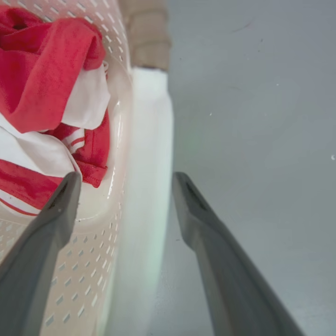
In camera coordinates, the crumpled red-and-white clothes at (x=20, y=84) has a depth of 13 centimeters.
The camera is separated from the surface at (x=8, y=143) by 16 centimeters.
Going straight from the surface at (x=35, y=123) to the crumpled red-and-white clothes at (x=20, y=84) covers 3 centimeters.
